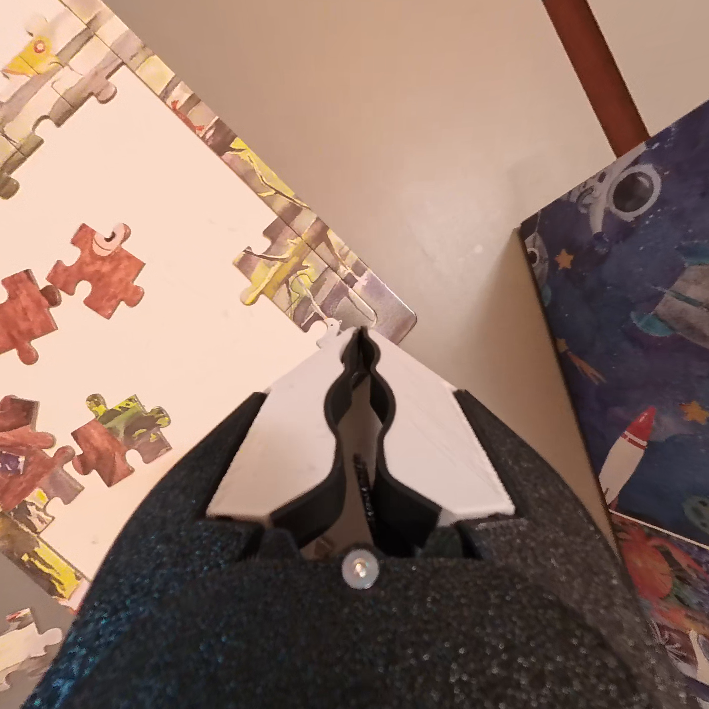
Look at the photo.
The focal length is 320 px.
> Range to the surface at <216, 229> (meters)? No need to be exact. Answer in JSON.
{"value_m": 0.16}
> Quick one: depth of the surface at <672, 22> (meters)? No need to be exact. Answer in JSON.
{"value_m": 0.16}
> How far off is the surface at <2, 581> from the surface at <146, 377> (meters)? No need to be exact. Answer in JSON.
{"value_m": 0.12}
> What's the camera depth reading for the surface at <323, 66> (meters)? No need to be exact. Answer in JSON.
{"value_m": 0.16}
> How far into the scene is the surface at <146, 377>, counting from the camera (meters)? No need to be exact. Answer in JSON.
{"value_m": 0.16}
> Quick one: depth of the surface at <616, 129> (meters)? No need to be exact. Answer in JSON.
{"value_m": 0.16}
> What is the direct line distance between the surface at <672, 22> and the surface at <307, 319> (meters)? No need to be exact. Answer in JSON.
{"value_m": 0.24}
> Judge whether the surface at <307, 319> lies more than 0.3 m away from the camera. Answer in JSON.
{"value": false}
